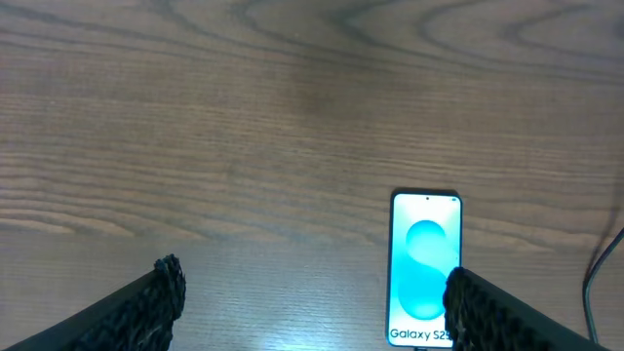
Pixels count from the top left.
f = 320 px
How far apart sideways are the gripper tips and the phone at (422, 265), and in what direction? 11.2 cm right, roughly.
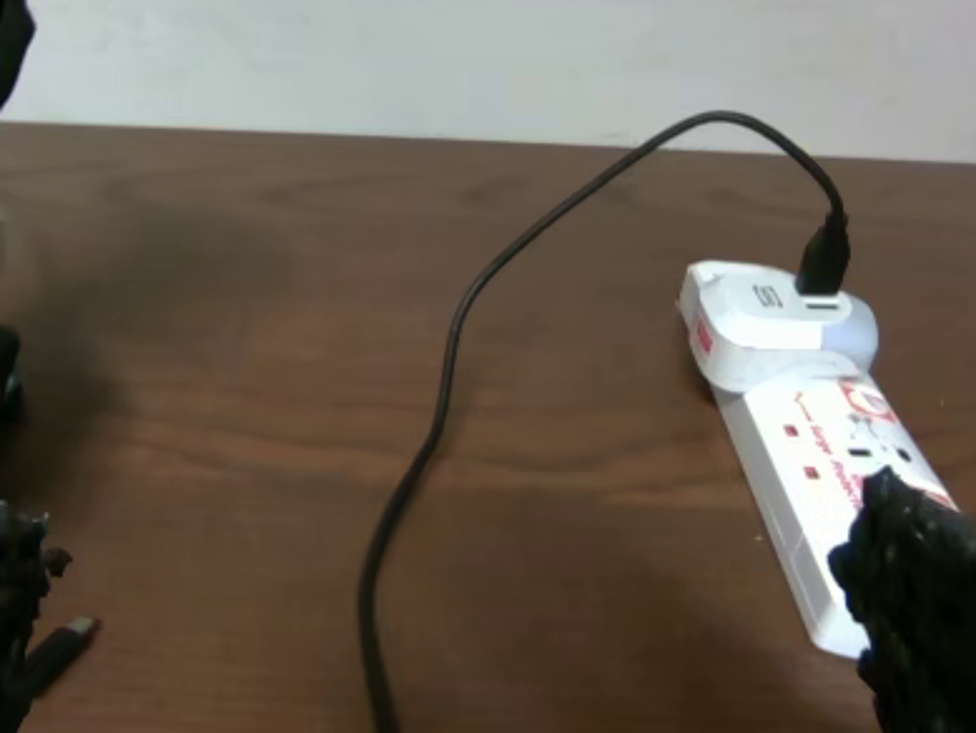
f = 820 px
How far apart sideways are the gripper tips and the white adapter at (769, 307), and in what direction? 14.7 cm right, roughly.
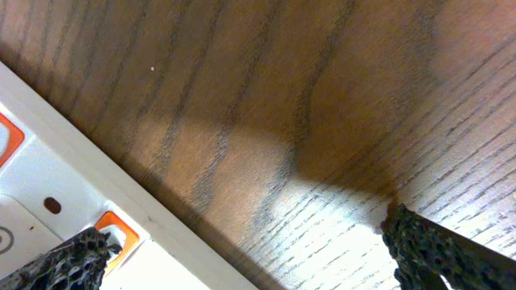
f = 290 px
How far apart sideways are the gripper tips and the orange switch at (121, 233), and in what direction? 4.0 cm left, roughly.
